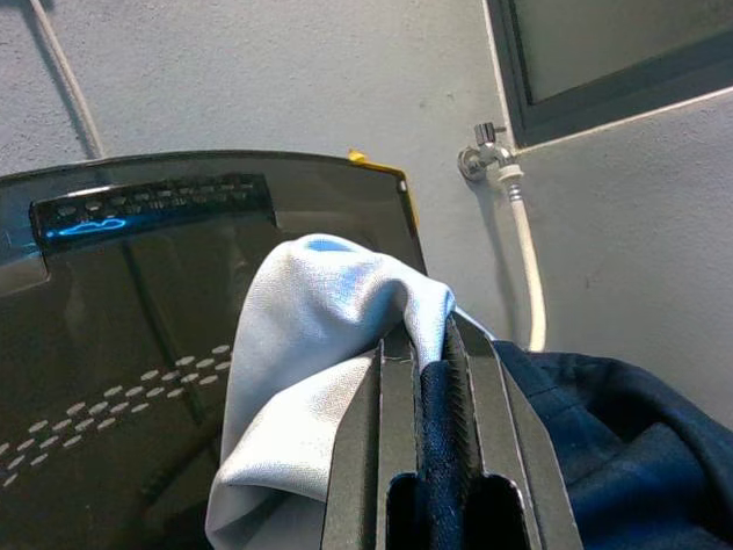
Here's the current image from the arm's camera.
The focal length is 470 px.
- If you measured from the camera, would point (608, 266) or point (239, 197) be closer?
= point (239, 197)
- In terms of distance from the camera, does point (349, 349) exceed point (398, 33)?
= no
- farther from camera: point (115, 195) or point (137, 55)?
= point (137, 55)
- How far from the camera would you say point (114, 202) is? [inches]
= 11.8
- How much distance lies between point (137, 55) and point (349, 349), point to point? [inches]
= 19.1
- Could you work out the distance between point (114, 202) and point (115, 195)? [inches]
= 0.2
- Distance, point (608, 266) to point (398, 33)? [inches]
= 17.8
